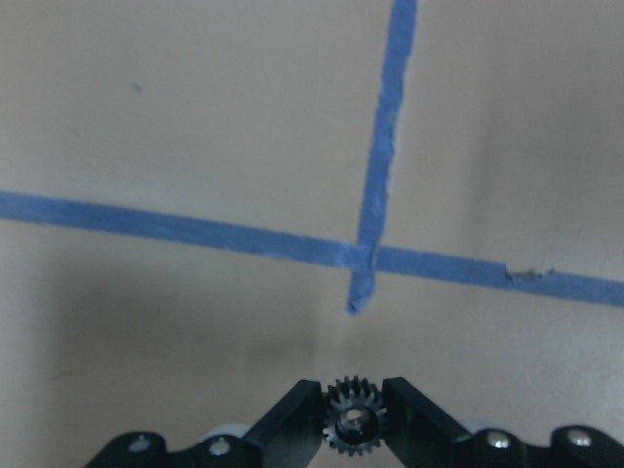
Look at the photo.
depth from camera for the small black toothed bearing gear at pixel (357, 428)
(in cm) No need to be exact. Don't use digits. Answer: Fourteen centimetres
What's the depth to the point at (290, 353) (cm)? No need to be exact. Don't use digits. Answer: Eighteen centimetres
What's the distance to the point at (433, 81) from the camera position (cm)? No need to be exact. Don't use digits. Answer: Seventeen centimetres
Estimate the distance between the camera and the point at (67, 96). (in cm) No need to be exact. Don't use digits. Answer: Seventeen centimetres
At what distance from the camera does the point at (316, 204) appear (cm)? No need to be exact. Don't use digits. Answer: Seventeen centimetres
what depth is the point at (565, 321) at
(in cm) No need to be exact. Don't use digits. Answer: Eighteen centimetres
